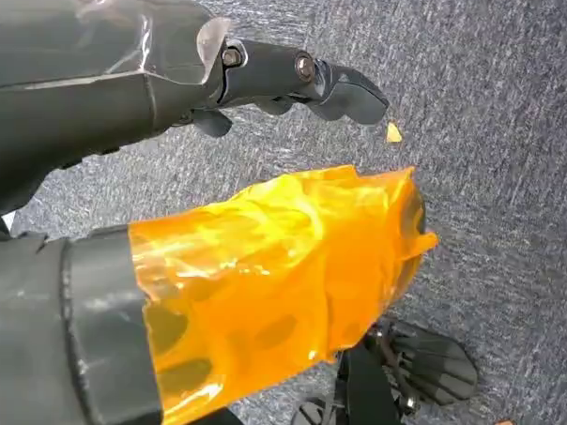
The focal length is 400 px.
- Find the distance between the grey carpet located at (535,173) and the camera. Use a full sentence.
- The z-distance from the camera to the grey carpet located at (535,173) is 545 mm.
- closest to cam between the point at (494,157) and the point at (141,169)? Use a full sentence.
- Measured from the camera, the closer of the point at (494,157) and the point at (141,169) is the point at (494,157).
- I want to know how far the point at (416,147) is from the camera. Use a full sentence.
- From the viewpoint of this photo, the point at (416,147) is 631 mm away.
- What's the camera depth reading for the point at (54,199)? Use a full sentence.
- The depth of the point at (54,199) is 1116 mm.
